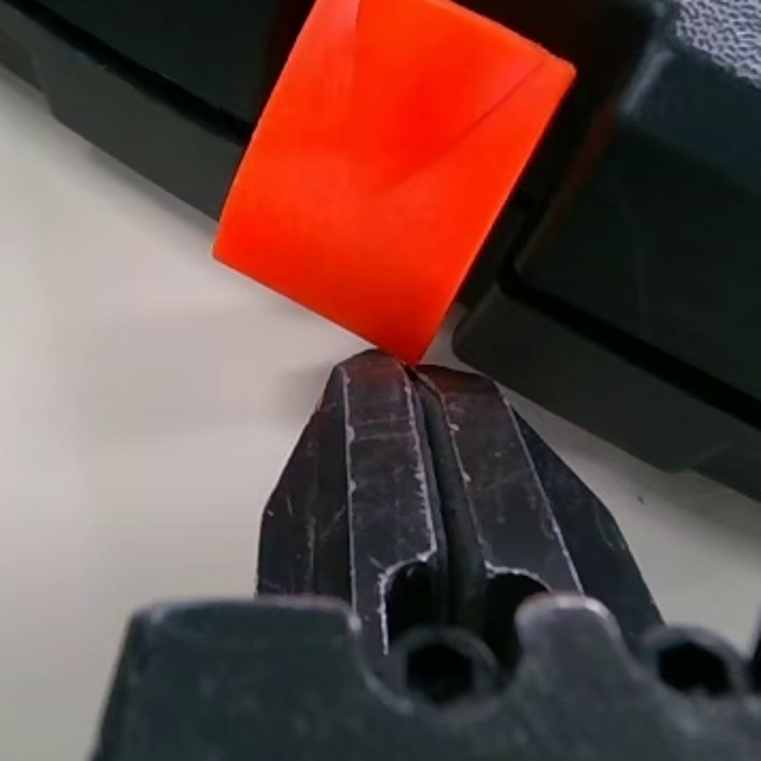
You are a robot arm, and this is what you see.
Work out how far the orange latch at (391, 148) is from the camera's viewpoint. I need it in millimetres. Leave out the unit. 79
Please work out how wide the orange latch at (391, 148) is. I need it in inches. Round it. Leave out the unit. 1
